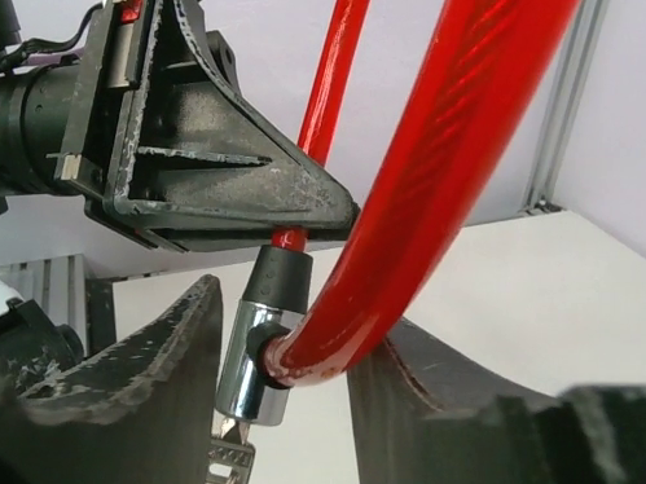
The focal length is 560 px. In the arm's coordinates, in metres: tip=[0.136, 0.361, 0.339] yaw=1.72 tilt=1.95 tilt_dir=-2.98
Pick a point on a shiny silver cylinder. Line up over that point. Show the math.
Shiny silver cylinder: pixel (249, 401)
Spot straight below the gripper: (279, 429)
Error right in the picture ≈ -0.010 m
Error up in the picture ≈ 0.005 m
Picture right, in the arm's axes = (cos(yaw), sin(yaw)) = (cos(1.72), sin(1.72)) = (-0.149, 0.989)
Picture up, in the arm's axes = (-sin(yaw), cos(yaw)) = (-0.989, -0.149)
Move = error right · picture right + error up · picture up = -0.010 · (-0.149, 0.989) + 0.005 · (-0.989, -0.149) = (-0.003, -0.011) m
New position = tip + move = (0.136, 0.361) + (-0.003, -0.011) = (0.133, 0.350) m
Distance to move = √((-0.003)² + (-0.011)²) = 0.011 m
Lined up to begin with (within 0.02 m)? 0.011 < 0.02, so yes
